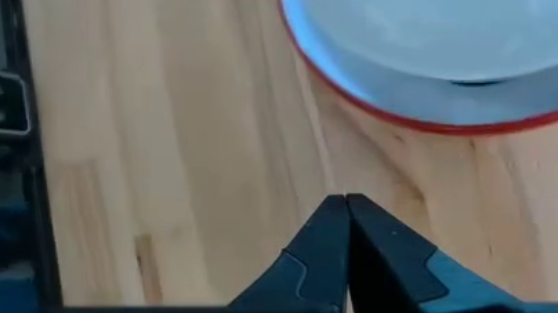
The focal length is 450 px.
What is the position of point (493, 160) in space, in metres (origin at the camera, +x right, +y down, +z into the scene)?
(0.117, 0.002, 0.235)

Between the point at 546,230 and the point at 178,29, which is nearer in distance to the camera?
the point at 546,230

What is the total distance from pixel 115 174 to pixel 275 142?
116mm

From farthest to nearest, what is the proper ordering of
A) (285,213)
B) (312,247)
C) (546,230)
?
(285,213)
(546,230)
(312,247)

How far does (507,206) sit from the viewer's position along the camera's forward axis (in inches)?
9.09

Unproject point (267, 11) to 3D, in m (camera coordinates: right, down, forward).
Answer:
(-0.007, -0.093, 0.287)

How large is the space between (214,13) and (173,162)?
0.336ft

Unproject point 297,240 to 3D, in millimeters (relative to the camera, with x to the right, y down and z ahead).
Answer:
(4, 15, 80)

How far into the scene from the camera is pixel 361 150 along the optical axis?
0.26 metres

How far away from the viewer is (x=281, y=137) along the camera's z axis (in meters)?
0.28

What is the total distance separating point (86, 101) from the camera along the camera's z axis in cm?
32.7

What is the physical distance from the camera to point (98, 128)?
321mm

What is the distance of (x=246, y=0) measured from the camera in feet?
0.96

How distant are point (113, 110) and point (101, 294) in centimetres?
12.3

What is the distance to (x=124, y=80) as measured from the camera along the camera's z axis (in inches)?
12.53

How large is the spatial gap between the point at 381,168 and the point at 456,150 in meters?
0.04

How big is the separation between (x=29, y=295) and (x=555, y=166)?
1.125 ft

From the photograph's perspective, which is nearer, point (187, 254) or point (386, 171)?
point (386, 171)

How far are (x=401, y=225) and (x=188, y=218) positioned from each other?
0.22 metres

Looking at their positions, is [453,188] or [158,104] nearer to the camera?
[453,188]

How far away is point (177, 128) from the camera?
301 millimetres

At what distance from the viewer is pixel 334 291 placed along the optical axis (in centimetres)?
6.3

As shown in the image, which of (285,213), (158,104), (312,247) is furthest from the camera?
(158,104)
